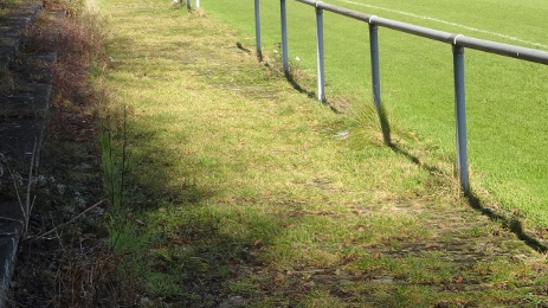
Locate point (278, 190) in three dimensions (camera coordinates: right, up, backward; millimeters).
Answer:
(28, -215, -6604)

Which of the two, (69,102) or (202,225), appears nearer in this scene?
(202,225)

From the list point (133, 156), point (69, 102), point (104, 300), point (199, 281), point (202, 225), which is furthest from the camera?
point (69, 102)

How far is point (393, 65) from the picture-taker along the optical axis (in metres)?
12.8

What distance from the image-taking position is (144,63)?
13689 mm

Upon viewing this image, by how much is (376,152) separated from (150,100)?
11.1 ft

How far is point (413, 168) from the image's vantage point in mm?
7015

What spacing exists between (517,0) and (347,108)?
14.7m

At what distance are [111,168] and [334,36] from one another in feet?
36.0

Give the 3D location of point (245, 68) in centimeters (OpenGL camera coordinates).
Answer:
(-33, 101, -1313)

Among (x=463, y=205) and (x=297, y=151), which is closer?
(x=463, y=205)

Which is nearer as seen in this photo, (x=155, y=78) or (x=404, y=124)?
(x=404, y=124)

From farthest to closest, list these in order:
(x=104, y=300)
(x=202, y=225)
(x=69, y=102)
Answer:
(x=69, y=102) > (x=202, y=225) > (x=104, y=300)

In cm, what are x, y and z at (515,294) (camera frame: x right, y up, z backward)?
(100, -58, -459)

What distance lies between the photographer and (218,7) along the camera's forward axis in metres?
25.0

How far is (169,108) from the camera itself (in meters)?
9.89

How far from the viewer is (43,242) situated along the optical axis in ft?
16.2

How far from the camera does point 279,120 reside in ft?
30.4

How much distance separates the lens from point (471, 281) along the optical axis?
189 inches

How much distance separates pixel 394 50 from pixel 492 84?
12.0 feet

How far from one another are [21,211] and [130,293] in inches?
34.4

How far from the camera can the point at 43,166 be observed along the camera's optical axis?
6.65 meters

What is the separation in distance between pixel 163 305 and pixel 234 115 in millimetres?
5141
